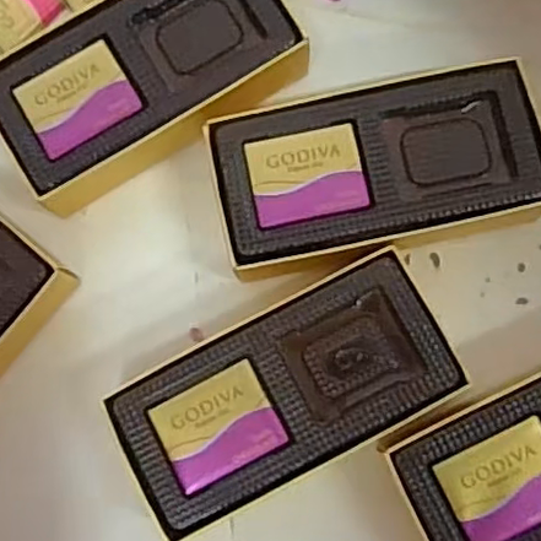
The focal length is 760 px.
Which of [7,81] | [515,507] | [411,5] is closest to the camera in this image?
[515,507]

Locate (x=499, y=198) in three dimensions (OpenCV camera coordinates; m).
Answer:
(0.080, -0.025, 0.265)

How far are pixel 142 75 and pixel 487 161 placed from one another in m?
0.129

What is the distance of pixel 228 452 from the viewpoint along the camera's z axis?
254 mm

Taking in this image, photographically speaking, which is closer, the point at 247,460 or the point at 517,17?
the point at 247,460

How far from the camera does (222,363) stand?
0.259 metres

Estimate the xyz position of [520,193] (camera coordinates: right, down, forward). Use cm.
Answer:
(8.7, -2.7, 26.5)

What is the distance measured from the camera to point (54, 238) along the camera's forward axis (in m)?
0.298

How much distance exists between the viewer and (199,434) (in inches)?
10.05

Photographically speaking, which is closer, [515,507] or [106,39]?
[515,507]

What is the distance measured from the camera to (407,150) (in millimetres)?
272

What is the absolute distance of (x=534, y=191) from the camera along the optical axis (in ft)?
0.863

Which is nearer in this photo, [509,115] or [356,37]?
[509,115]

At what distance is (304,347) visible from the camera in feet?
0.861

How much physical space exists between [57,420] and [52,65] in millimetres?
132

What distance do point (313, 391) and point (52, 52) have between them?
15.6 cm

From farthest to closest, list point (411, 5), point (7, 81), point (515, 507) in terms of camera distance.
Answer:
1. point (411, 5)
2. point (7, 81)
3. point (515, 507)

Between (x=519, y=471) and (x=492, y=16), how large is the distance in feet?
0.572

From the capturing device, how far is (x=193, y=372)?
0.259 metres

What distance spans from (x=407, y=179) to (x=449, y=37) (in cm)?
7.1

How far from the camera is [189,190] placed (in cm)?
29.9

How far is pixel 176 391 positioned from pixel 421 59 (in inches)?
6.27

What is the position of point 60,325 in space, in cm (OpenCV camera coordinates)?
(-8.1, 2.1, 29.0)
